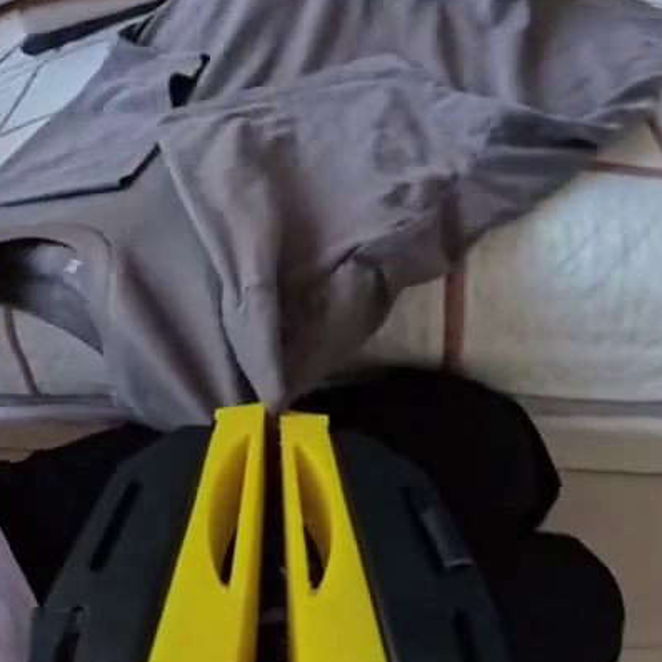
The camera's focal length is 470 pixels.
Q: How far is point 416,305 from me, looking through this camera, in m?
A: 0.319 m.
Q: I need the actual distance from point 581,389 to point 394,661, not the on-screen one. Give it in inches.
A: 12.8 in.
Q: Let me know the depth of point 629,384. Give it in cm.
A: 31.8 cm.
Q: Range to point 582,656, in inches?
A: 8.5 in.
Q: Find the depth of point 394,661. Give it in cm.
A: 5.7 cm.
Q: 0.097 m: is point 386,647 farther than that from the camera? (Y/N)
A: N.
